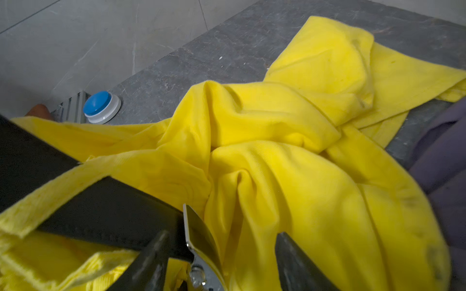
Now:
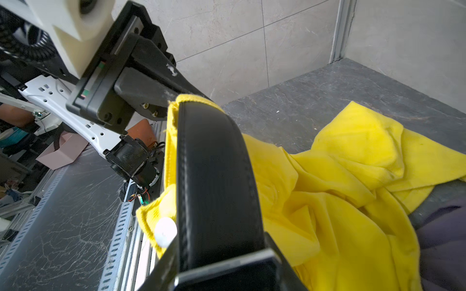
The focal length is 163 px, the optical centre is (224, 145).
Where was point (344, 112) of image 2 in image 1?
[301, 32]
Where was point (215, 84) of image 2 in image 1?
[135, 37]
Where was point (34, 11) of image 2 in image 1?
moved
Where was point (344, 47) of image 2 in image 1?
out of view
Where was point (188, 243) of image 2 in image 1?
moved
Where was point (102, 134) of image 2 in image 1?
out of view
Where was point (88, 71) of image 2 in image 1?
moved
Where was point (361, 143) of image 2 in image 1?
[323, 68]
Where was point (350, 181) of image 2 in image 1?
[318, 121]
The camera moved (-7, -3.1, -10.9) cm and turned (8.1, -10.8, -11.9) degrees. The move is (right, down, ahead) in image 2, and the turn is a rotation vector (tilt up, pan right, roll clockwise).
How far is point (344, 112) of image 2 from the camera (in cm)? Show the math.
Match in image 1: (301, 32)
Lens distortion: small, but non-square pixels can throw off triangulation
Depth by eye ≈ 36.9 cm
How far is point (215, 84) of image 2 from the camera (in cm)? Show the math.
Match in image 1: (135, 37)
Lens distortion: small, but non-square pixels can throw off triangulation
Depth by eye ≈ 67.1 cm
